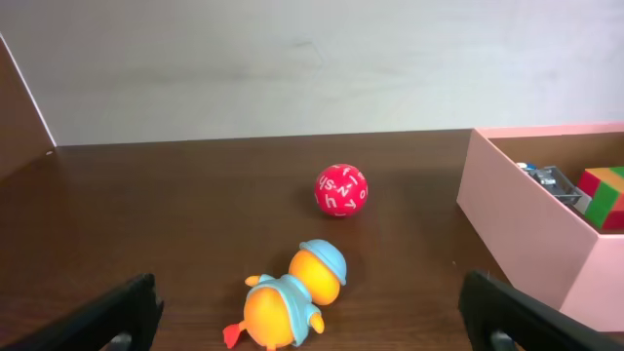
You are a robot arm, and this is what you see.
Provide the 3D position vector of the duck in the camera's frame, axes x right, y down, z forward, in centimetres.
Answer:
-2.5, 10.1, 23.8
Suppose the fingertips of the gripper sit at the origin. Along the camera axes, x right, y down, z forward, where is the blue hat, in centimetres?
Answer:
1.1, 3.3, 19.1
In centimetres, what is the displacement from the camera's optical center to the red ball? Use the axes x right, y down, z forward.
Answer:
3.3, 1.5, 36.9
